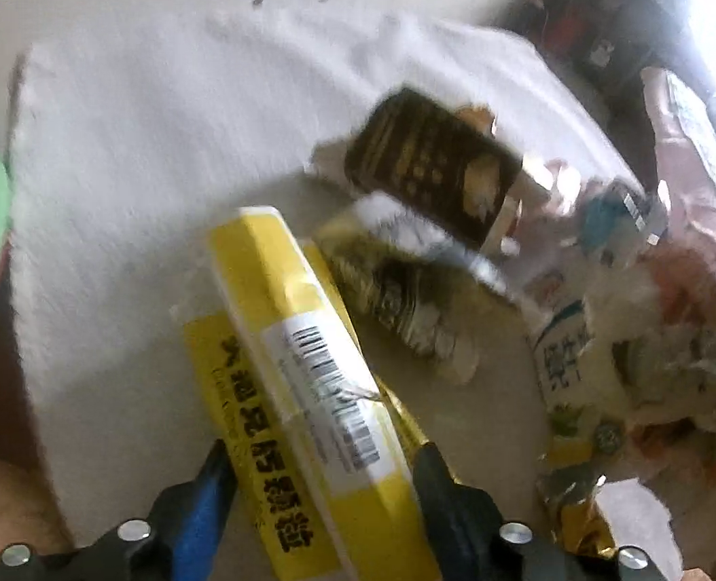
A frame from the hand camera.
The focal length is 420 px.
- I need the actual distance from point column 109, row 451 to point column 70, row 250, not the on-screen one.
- The distance separating point column 109, row 451 and point column 70, row 250 is roughly 3.3 in.
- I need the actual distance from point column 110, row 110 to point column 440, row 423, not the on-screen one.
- The distance separating point column 110, row 110 and point column 440, row 423 is roughly 9.1 in.
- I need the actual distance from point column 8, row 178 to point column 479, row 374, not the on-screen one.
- The distance separating point column 8, row 178 and point column 479, row 374 is roughly 9.7 in.
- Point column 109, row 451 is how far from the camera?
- Along the camera's viewing axis, point column 109, row 451 is 4.5 in out.
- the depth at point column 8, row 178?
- The camera is separated from point column 8, row 178 by 5.6 in.
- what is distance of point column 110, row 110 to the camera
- Point column 110, row 110 has a depth from the camera of 7.3 in.
